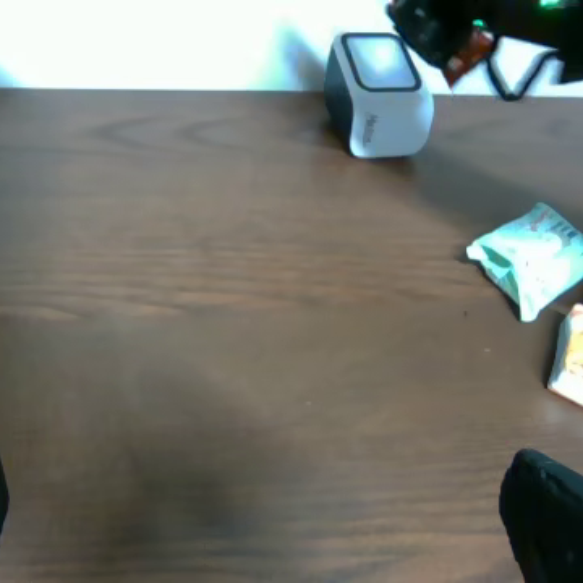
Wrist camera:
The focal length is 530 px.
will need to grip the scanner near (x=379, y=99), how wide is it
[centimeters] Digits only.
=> 11.3
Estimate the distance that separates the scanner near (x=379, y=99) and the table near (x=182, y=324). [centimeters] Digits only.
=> 28.9
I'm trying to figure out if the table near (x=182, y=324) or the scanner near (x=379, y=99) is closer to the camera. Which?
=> table
